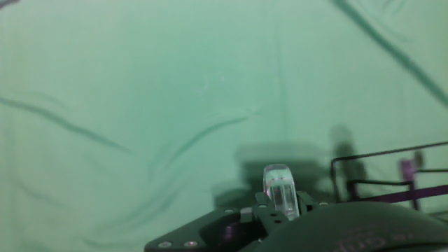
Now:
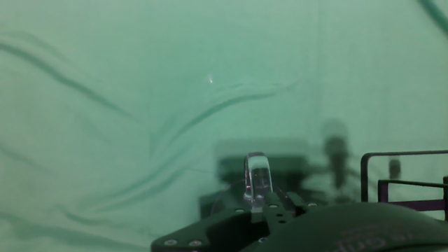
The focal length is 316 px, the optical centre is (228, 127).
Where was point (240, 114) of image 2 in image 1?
[220, 138]
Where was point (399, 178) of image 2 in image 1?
[363, 177]
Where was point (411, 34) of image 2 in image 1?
[358, 53]
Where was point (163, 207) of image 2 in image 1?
[164, 224]
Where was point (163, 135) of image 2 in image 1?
[157, 163]
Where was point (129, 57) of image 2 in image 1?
[122, 102]
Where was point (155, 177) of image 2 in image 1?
[155, 199]
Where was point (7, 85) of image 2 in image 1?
[24, 136]
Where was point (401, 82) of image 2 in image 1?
[354, 95]
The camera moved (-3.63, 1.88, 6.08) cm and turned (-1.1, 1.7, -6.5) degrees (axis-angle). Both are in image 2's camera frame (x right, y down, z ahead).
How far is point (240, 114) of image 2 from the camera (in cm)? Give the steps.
Same point in image 1: (220, 138)
Lens distortion: small
Corrected for the turn = (220, 138) rotated by (1.1, -1.7, 6.5) degrees = (210, 130)
Disparity in x = 210 - 240 = -30 px
Pixels from centre = 210 - 228 = -18 px
Depth = (focal length * move right - pixels from centre * move ahead) / disparity = (316 * (-3.63) - (-18) * 6.08) / (-30) = (-1147.08 - (-109.44)) / (-30) = -1037.64 / (-30) = 34.6 cm
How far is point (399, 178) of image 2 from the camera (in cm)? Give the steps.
Same point in image 1: (363, 177)
Lens distortion: small
Corrected for the turn = (363, 177) rotated by (1.1, -1.7, 6.5) degrees = (346, 184)
Disparity in x = 346 - 399 = -53 px
Pixels from centre = 346 - 228 = 118 px
Depth = (focal length * move right - pixels from centre * move ahead) / disparity = (316 * (-3.63) - 118 * 6.08) / (-53) = (-1147.08 - 717.44) / (-53) = -1864.52 / (-53) = 35.2 cm
